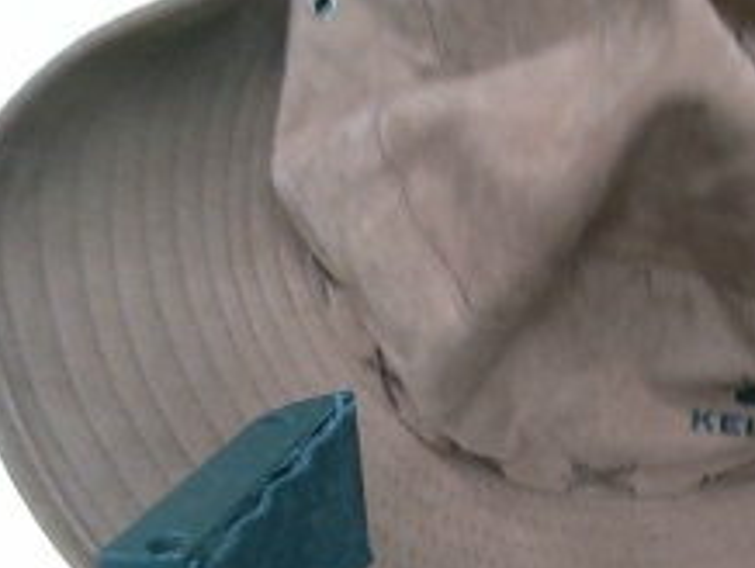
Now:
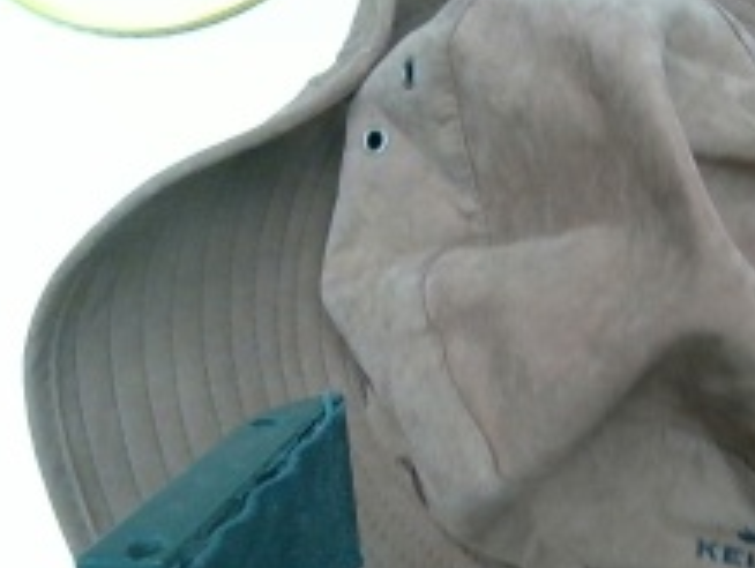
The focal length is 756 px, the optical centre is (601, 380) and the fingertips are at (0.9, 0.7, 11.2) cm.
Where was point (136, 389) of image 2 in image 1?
[72, 289]
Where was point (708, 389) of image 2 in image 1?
[693, 192]
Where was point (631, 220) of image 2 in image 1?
[600, 20]
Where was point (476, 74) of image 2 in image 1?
out of view
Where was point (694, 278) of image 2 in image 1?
[671, 39]
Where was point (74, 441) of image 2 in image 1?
[2, 340]
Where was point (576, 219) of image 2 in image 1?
[541, 44]
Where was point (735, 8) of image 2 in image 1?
out of view
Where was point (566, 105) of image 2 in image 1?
out of view
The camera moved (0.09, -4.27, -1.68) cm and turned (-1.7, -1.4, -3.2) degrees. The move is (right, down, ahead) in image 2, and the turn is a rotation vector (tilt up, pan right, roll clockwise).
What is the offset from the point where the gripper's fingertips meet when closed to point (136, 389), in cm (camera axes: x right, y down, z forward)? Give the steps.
Match in image 1: (72, 289)
Lens distortion: small
With the camera's turn undone = (72, 289) rotated by (1.7, 1.4, 3.2) degrees = (103, 239)
Disparity in y = 239 − 389 = -150 px
Pixels from centre = 239 − 380 = -141 px
Depth = (focal length × move down − pixels from centre × move ahead) / disparity = (756 × (-4.27) − (-141) × (-1.68)) / (-150) = (-3228.12 − 236.88) / (-150) = -3465 / (-150) = 23.1 cm
Right of the camera = (x − centre x) × depth / focal length = (136 − 601) × 23.1 / 756 = -14.2 cm
Down from the camera = (y − centre y) × depth / focal length = (389 − 380) × 23.1 / 756 = 0.3 cm
Offset = (right, down, depth) − fingertips = (-14.2, 0.3, 23.1) − (0.9, 0.7, 11.2) = (-15.1, -0.4, 11.9) cm
Between the fingers? no
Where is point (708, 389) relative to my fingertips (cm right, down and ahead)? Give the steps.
Match in image 1: (693, 192)
Lens distortion: small
With the camera's turn undone = (693, 192) rotated by (1.7, 1.4, 3.2) degrees = (724, 173)
Disparity in y = 173 − 389 = -216 px
Pixels from centre = 173 − 380 = -207 px
Depth = (focal length × move down − pixels from centre × move ahead) / disparity = (756 × (-4.27) − (-207) × (-1.68)) / (-216) = (-3228.12 − 347.76) / (-216) = -3575.88 / (-216) = 16.6 cm
Right of the camera = (x − centre x) × depth / focal length = (708 − 601) × 16.6 / 756 = 2.3 cm
Down from the camera = (y − centre y) × depth / focal length = (389 − 380) × 16.6 / 756 = 0.2 cm
Offset = (right, down, depth) − fingertips = (2.3, 0.2, 16.6) − (0.9, 0.7, 11.2) = (1.4, -0.5, 5.4) cm
Between the fingers? no
